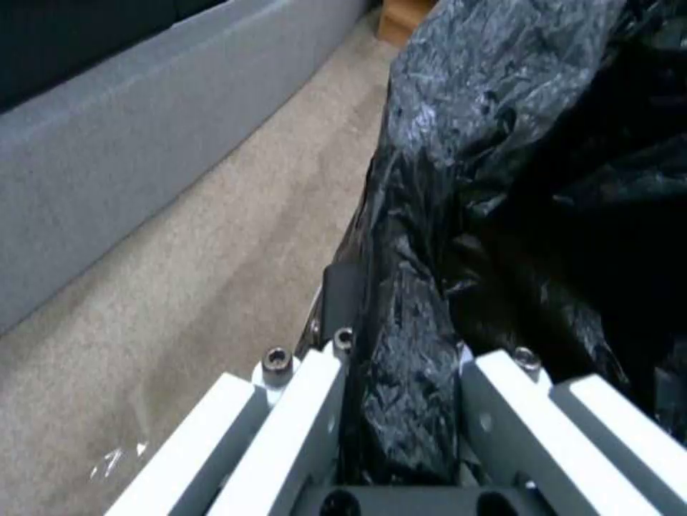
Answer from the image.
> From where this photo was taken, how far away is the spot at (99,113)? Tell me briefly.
38.5 cm or so.
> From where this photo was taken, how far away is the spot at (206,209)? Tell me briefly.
56.0 cm or so.
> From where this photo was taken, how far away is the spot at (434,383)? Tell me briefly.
9.1 cm or so.
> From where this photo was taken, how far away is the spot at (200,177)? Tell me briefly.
58.5 cm or so.
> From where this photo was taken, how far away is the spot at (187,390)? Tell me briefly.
41.7 cm or so.
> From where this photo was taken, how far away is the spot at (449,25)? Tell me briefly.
14.7 cm or so.
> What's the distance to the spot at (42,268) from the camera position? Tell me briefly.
I'd estimate 39.6 cm.
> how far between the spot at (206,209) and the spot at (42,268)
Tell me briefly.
Somewhere around 21.7 cm.
